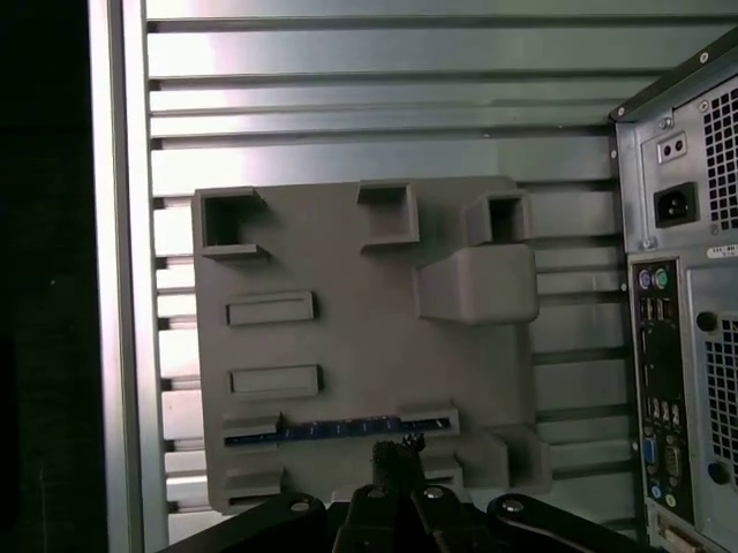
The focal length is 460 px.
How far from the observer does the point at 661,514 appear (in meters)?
0.29

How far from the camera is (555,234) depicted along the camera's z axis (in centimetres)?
31.7

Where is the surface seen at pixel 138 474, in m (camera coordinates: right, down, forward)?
(-0.148, 0.124, 0.294)

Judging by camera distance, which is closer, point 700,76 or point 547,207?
point 700,76

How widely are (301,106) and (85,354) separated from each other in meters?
0.98

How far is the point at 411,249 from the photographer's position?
0.30 metres

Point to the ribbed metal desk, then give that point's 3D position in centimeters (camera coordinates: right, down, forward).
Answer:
[347,103], at (-1.3, -12.2, 30.9)

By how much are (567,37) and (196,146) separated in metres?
0.27

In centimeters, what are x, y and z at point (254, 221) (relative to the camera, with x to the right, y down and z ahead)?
(-7.3, -4.0, 29.7)

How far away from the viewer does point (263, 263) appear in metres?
0.30

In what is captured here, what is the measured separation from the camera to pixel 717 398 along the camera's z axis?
240 mm

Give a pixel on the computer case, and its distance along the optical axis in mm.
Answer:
[680, 287], 261 mm

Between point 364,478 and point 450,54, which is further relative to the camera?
point 450,54

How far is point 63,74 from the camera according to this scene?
3.484ft

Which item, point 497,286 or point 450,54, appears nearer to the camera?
point 497,286

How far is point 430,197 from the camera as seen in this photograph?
1.000 feet

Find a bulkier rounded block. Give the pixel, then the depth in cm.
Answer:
[475,282], 16.4 cm

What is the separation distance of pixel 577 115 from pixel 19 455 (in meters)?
1.27

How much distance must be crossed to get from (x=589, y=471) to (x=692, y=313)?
0.13 meters

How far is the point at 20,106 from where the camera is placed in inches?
41.50
